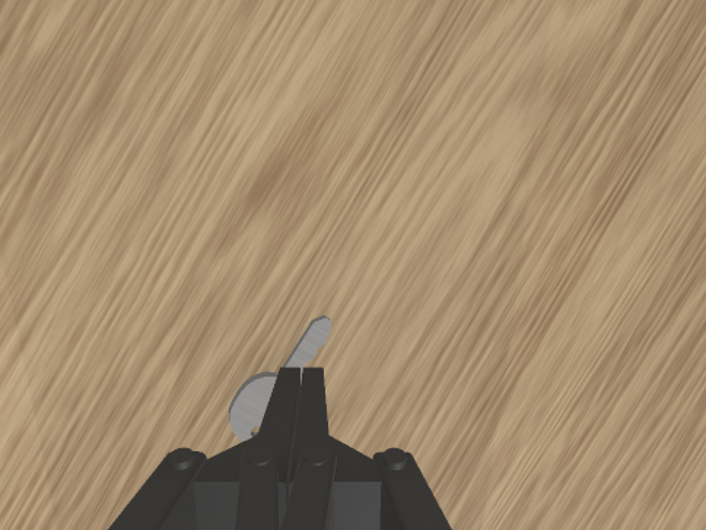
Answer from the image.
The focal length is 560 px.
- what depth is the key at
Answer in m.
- 0.162 metres
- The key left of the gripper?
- yes
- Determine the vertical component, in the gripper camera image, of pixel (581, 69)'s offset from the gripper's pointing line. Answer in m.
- up 0.078 metres
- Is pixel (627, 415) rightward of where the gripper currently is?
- yes
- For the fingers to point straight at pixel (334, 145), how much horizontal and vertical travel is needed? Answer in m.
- right 0.008 metres and up 0.058 metres
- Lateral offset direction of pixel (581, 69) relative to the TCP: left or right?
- right
